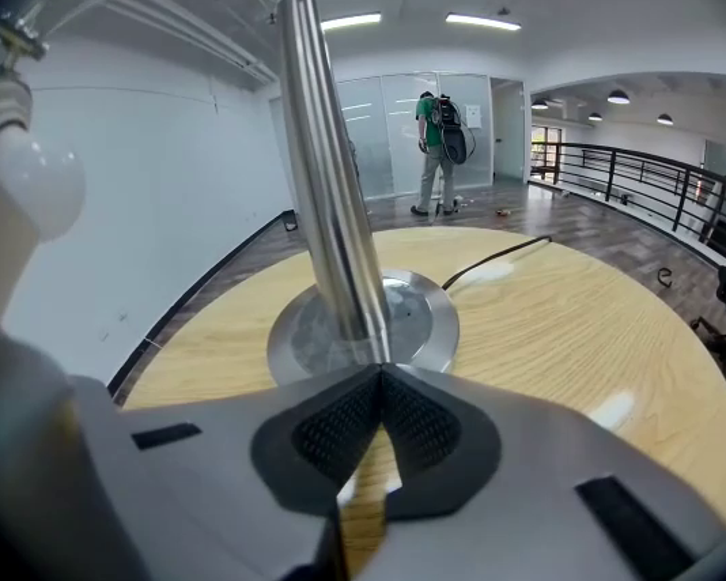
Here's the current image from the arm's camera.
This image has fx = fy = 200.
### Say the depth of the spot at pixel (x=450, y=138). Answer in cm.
189.6cm.

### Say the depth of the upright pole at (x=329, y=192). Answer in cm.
9.7cm.

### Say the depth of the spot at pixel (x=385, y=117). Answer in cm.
312.9cm.

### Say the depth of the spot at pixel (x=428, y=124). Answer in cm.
185.9cm.

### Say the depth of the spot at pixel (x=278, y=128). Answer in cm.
329.2cm.

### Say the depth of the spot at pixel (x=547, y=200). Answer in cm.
241.3cm.

